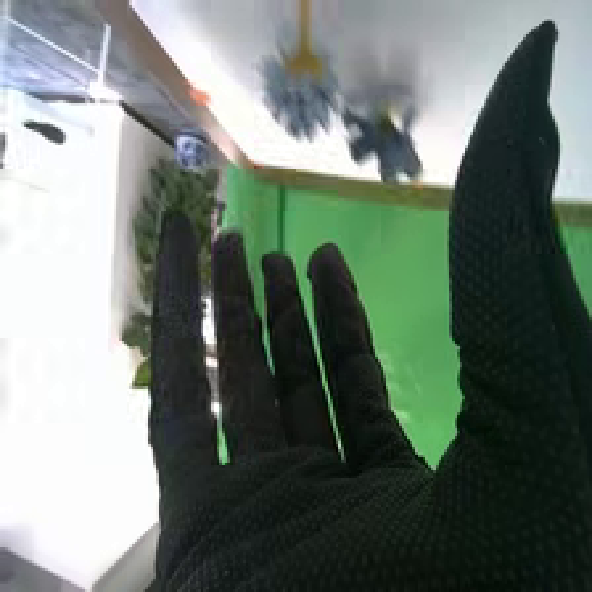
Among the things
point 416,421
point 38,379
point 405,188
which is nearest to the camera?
point 405,188

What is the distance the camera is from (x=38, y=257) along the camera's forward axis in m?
2.456

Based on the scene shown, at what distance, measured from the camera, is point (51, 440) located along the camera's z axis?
252.9cm

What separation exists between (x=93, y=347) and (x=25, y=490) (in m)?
0.901

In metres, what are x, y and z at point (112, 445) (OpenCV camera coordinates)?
(-1.645, 0.751, 2.613)

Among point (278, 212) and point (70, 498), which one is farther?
point (70, 498)

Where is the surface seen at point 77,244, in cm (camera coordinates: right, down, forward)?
(-186.4, -23.5, 249.8)

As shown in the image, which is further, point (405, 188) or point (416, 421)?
point (416, 421)

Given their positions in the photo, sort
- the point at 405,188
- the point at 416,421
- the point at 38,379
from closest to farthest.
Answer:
the point at 405,188
the point at 416,421
the point at 38,379

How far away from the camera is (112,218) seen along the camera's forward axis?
2529 mm

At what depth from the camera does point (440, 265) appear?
3.388 ft

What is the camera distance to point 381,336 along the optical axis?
43.50 inches

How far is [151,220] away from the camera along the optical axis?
8.748 feet

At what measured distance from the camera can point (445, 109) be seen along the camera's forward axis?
0.532 ft

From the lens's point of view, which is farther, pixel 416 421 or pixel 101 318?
pixel 101 318

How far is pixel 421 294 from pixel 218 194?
223.4 cm

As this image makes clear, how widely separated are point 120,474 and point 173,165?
1641 mm

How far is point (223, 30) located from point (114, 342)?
9.645 ft

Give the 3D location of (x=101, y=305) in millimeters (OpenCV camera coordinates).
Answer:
(-1694, 55, 2548)

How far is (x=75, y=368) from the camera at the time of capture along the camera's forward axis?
8.303 feet

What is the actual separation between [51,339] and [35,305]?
0.198 m

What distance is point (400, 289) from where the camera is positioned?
107.9cm

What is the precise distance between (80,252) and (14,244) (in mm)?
481
